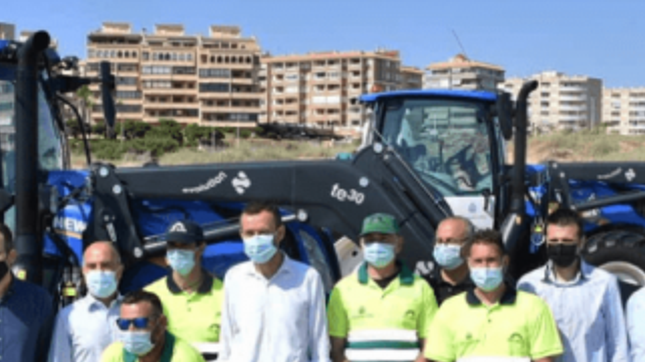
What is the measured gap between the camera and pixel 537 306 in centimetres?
478

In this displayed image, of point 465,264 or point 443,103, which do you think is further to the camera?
point 443,103

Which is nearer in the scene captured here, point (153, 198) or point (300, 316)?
point (300, 316)

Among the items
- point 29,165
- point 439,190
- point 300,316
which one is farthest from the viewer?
point 439,190

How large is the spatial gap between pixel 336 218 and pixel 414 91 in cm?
493

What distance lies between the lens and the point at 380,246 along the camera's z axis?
5092mm

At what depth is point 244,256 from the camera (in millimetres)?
6504

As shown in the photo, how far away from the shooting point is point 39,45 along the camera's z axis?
19.5 ft

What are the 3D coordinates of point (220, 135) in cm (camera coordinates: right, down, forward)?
(-617, -268, 6901)

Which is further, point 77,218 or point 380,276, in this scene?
point 77,218

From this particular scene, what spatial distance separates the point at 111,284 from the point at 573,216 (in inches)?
81.9

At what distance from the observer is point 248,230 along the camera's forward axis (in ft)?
16.0

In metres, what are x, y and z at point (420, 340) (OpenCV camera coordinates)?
(0.44, 0.71, 5.00)

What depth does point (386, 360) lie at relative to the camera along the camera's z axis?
16.3ft

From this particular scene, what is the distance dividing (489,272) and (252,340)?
104 centimetres

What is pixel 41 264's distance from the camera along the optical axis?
19.0ft

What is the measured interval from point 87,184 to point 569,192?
570 centimetres

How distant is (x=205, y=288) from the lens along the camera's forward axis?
196 inches

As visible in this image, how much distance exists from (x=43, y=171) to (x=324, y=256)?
1750mm

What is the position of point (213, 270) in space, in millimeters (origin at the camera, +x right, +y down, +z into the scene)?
(-617, 510, 6460)

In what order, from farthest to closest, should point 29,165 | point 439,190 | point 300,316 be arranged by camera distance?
1. point 439,190
2. point 29,165
3. point 300,316

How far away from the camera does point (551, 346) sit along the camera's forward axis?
4.74m

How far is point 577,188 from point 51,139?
6177 millimetres
